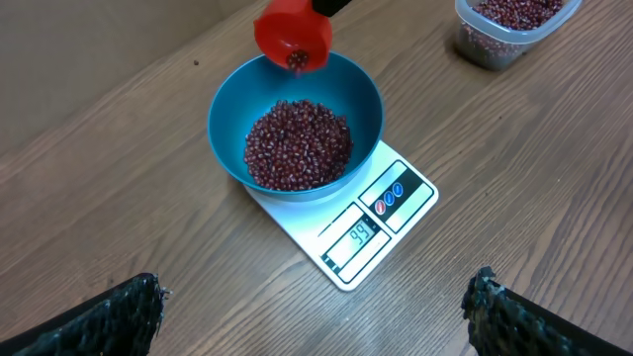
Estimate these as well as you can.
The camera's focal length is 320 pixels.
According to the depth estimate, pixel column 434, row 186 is 35.4 centimeters from the camera.
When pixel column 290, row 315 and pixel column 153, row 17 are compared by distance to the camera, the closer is pixel column 290, row 315.
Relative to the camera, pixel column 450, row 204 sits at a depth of 36.0 centimeters.
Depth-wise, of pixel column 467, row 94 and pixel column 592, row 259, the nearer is pixel column 592, row 259.
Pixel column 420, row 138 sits 39.8 centimeters from the camera.
